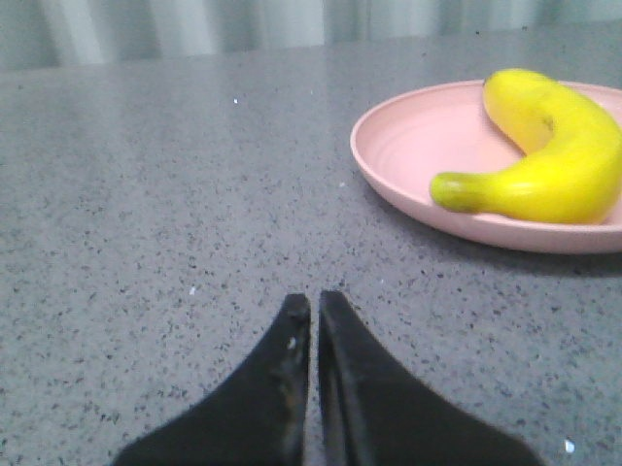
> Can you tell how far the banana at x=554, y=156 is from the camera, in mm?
Approx. 215 mm.
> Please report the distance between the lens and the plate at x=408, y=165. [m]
Approx. 0.301 m.
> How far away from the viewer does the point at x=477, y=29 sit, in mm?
Approx. 651 mm.
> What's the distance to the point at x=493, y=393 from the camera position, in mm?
Approx. 163 mm.
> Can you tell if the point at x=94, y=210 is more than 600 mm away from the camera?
Nope.
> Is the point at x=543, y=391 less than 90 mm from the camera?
Nope.
